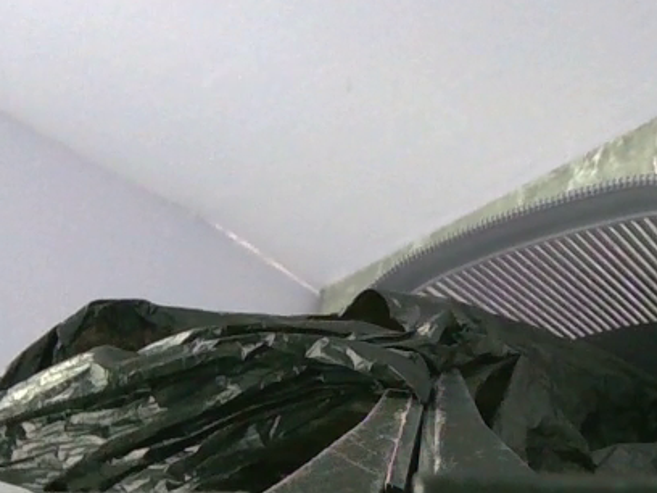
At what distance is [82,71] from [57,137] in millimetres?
119

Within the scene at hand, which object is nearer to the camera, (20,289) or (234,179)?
(20,289)

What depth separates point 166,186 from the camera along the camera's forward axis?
91.3 cm

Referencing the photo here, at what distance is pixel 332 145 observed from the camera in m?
0.797

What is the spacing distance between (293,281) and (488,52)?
0.477 m

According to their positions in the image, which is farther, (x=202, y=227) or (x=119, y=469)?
(x=202, y=227)

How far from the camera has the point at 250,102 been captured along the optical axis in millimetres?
774

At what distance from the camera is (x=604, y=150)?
697 mm

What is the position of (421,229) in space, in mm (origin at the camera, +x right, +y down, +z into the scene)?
(118, -21, 880)

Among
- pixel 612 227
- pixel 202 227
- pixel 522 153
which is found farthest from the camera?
pixel 202 227

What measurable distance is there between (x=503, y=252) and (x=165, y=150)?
2.017 ft

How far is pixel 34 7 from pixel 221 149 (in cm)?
21.9

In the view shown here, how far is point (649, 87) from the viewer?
0.642m

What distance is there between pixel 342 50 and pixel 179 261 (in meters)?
0.359

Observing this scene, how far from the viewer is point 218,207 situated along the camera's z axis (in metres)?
0.930

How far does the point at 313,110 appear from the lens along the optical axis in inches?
30.02

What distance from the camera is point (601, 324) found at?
1.125 feet

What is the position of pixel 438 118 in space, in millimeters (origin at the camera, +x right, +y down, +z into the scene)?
(117, -134, 734)

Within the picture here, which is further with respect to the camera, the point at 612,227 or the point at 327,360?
the point at 612,227

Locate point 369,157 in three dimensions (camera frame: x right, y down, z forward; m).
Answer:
(0.049, -0.100, 0.800)

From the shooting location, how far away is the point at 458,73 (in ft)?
2.237

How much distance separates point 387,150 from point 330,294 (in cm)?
27.7

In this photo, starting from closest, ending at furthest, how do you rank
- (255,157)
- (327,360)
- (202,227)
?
(327,360) < (255,157) < (202,227)
